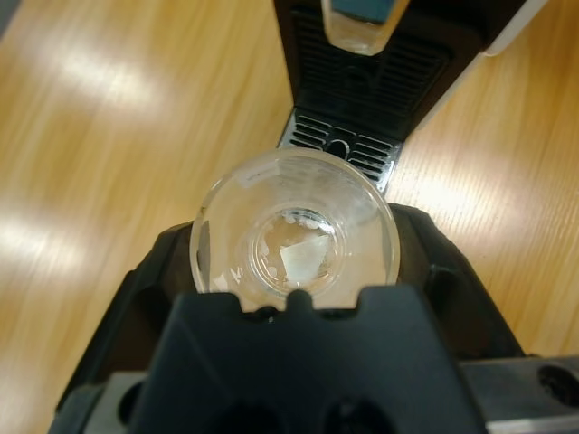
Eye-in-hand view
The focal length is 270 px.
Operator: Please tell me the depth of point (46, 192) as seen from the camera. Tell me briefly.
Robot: By my estimate, point (46, 192) is 23.1 cm from the camera.
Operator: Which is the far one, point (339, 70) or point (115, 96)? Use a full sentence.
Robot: Out of point (339, 70) and point (115, 96), the one further from the camera is point (115, 96).
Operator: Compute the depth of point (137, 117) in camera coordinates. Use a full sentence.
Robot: In this image, the depth of point (137, 117) is roughly 23.0 cm.
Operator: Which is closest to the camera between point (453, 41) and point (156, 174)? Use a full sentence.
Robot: Between point (453, 41) and point (156, 174), the one that comes first in depth is point (453, 41).
